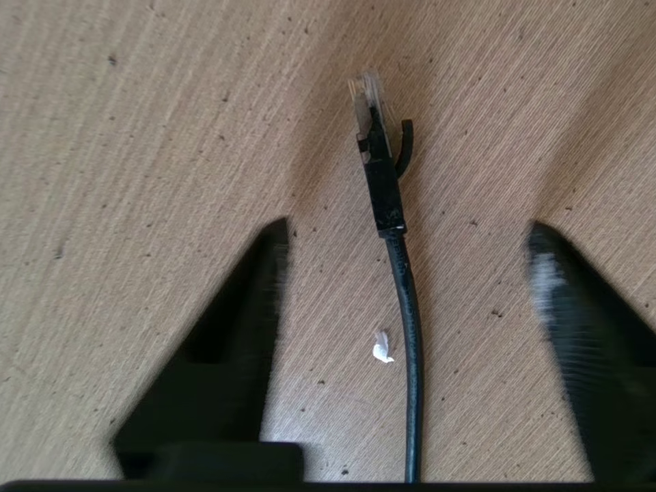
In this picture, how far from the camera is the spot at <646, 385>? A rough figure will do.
Looks like 7cm.
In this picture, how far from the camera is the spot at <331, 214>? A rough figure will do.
Looks like 13cm.
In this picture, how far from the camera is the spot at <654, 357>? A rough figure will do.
Looks like 7cm.
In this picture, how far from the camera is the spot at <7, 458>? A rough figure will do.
Looks like 17cm.
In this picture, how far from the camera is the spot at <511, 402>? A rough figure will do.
Looks like 14cm.
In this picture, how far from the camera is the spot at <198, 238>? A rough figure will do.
Looks like 14cm.
